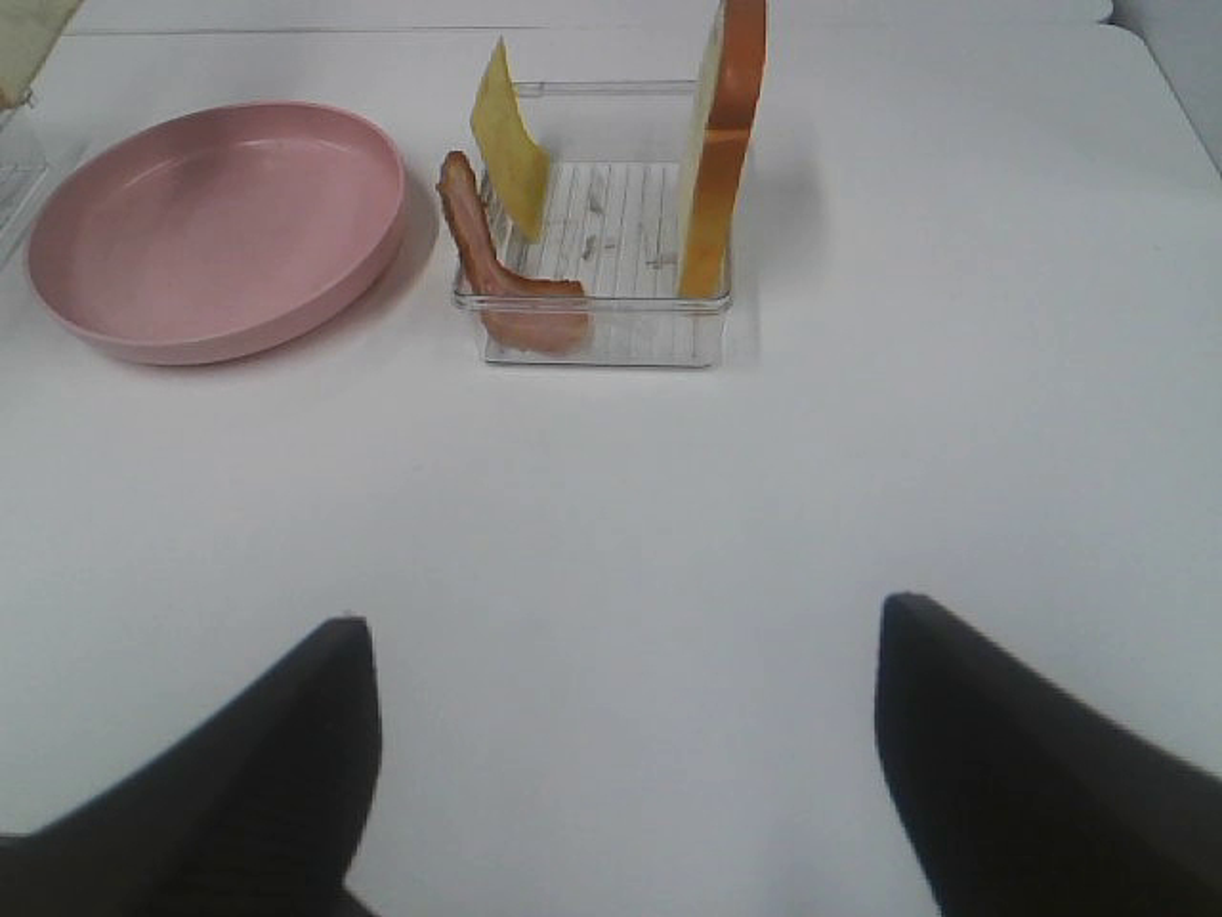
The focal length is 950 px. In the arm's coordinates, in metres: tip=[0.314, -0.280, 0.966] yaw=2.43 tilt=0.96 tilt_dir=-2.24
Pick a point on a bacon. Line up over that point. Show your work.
Bacon: at (487, 260)
Where the gripper would land: below the picture
Gap right in the picture ≈ -0.070 m
Gap up in the picture ≈ 0.292 m
Picture right, in the arm's axes = (cos(yaw), sin(yaw)) = (cos(2.43), sin(2.43)) = (-0.757, 0.653)
Picture up, in the arm's axes = (-sin(yaw), cos(yaw)) = (-0.653, -0.757)
Move = gap right * picture right + gap up * picture up = -0.070 * (-0.757, 0.653) + 0.292 * (-0.653, -0.757) = (-0.138, -0.267) m
Goal = tip + move = (0.314, -0.280) + (-0.138, -0.267) = (0.176, -0.547) m
Distance to move = sqrt((-0.138)^2 + (-0.267)^2) = 0.301 m
Lined up already (within 0.02 m)? 0.301 >= 0.02, so no
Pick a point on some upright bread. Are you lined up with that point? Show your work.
Upright bread: at (726, 144)
Where the gripper would land: below the picture
Gap right in the picture ≈ 0.042 m
Gap up in the picture ≈ 0.306 m
Picture right, in the arm's axes = (cos(yaw), sin(yaw)) = (cos(2.43), sin(2.43)) = (-0.757, 0.653)
Picture up, in the arm's axes = (-sin(yaw), cos(yaw)) = (-0.653, -0.757)
Move = gap right * picture right + gap up * picture up = 0.042 * (-0.757, 0.653) + 0.306 * (-0.653, -0.757) = (-0.232, -0.204) m
Goal = tip + move = (0.314, -0.280) + (-0.232, -0.204) = (0.082, -0.484) m
Distance to move = sqrt((-0.232)^2 + (-0.204)^2) = 0.309 m
Lined up (within 0.02 m)? 0.309 >= 0.02, so no
